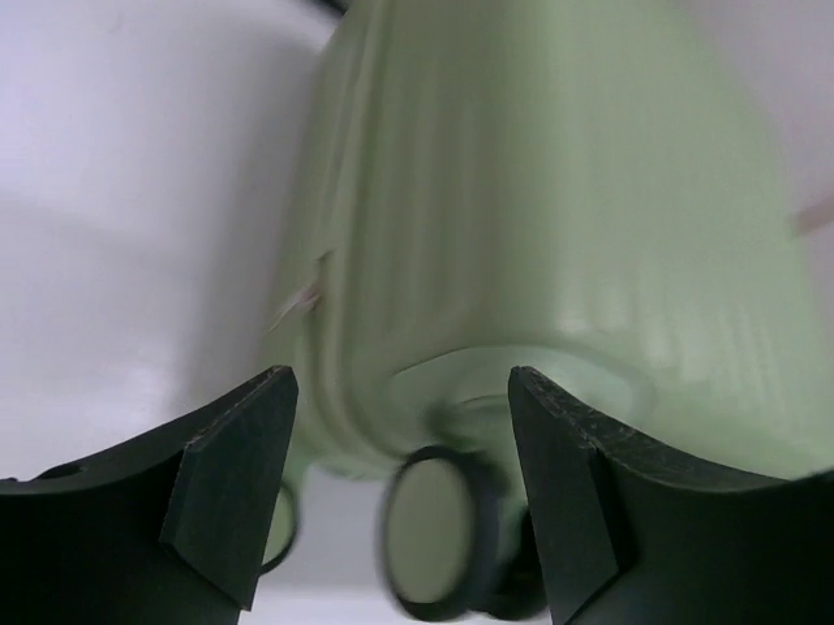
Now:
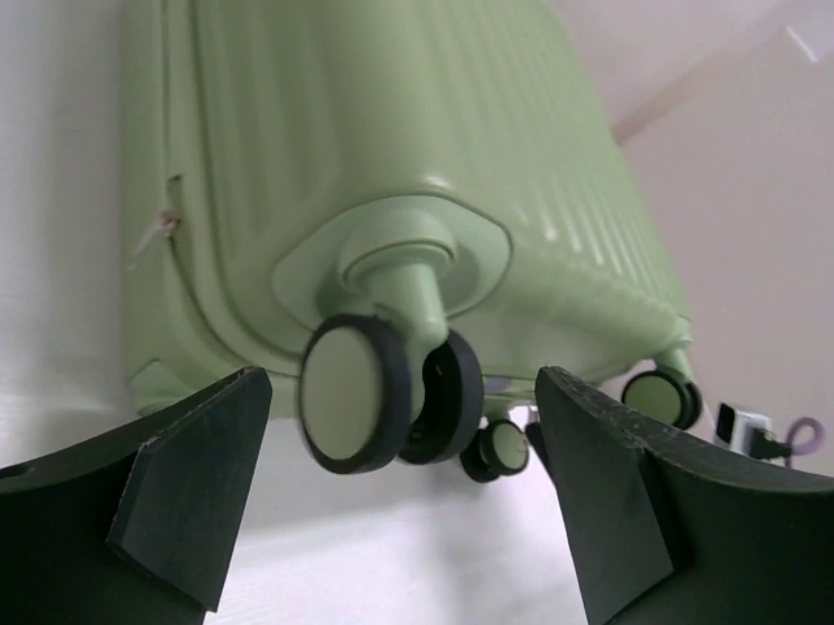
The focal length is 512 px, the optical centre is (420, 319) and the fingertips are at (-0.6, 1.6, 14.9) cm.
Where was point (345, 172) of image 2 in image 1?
[475, 307]
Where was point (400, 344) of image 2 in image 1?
[498, 494]
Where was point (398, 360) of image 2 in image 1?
[492, 511]
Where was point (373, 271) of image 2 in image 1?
[485, 407]
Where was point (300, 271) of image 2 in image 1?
[415, 386]
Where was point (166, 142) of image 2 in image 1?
[325, 215]
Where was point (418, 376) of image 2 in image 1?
[512, 531]
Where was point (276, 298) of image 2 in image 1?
[389, 403]
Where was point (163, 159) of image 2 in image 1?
[319, 230]
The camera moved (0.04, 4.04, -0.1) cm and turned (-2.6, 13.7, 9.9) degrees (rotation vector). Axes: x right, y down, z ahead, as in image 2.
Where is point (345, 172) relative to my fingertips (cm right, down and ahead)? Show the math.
Match in image 1: (475, 307)
Lens distortion: small
Without the rotation = (475, 307) rotated by (2.6, -13.7, -9.9) degrees = (348, 285)
Parallax in y = 285 − 172 = 113 px
Pixels from centre = 285 − 319 = -34 px
Depth = (focal length × move down − pixels from centre × move ahead) / parallax = (512 × 4.04 − (-34) × (-0.1)) / 113 = (2068.48 − 3.4) / 113 = 2065.08 / 113 = 18.3 cm
Right of the camera = (x − centre x) × depth / focal length = (345 − 420) × 18.3 / 512 = -2.7 cm
Down from the camera = (y − centre y) × depth / focal length = (172 − 319) × 18.3 / 512 = -5.3 cm
Offset = (right, down, depth) − fingertips = (-2.7, -5.3, 18.3) − (-0.6, 1.6, 14.9) = (-2.1, -6.9, 3.4) cm
Between the fingers? no
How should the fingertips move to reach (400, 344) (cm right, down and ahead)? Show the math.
Match in image 1: (498, 494)
Lens distortion: small
Without the rotation = (498, 494) rotated by (2.6, -13.7, -9.9) degrees = (401, 461)
Parallax in y = 461 − 344 = 117 px
Pixels from centre = 461 − 319 = 142 px
Depth = (focal length × move down − pixels from centre × move ahead) / parallax = (512 × 4.04 − 142 × (-0.1)) / 117 = (2068.48 − (-14.2)) / 117 = 2082.68 / 117 = 17.8 cm
Right of the camera = (x − centre x) × depth / focal length = (400 − 420) × 17.8 / 512 = -0.7 cm
Down from the camera = (y − centre y) × depth / focal length = (344 − 319) × 17.8 / 512 = 0.9 cm
Offset = (right, down, depth) − fingertips = (-0.7, 0.9, 17.8) − (-0.6, 1.6, 14.9) = (-0.1, -0.7, 2.9) cm
Between the fingers? no
